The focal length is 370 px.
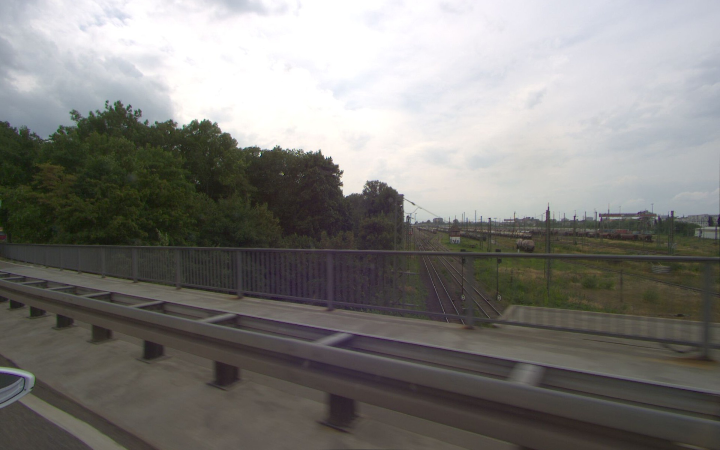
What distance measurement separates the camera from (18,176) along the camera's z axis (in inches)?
1069

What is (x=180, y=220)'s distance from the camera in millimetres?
27246

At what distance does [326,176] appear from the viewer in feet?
193

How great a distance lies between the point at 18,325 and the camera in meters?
5.83

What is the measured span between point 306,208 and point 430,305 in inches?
955

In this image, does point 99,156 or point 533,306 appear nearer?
point 99,156

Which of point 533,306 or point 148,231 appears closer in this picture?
point 148,231

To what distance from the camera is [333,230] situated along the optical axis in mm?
56667

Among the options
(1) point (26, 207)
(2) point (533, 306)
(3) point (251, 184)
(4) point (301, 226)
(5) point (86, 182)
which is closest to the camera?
(1) point (26, 207)

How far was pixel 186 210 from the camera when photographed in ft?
98.7

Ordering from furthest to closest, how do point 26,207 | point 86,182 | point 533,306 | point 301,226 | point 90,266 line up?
point 301,226, point 533,306, point 86,182, point 26,207, point 90,266

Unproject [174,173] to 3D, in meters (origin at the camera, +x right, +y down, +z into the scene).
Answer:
(-18.67, -5.62, 37.03)

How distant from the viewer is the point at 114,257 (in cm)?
1116

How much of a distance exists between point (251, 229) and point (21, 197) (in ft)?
55.9

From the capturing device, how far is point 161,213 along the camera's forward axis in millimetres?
26236

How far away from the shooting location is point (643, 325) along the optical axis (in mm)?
31182

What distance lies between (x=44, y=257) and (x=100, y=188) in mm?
7835

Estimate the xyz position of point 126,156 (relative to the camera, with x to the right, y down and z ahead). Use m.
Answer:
(-20.23, -6.31, 31.87)

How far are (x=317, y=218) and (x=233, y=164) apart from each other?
13799 millimetres

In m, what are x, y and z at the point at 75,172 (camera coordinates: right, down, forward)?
(-20.67, -4.13, 26.69)

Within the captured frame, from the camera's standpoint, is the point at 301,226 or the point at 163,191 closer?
the point at 163,191

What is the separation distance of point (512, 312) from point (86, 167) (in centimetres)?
4219

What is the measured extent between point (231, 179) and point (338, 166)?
18.3 metres
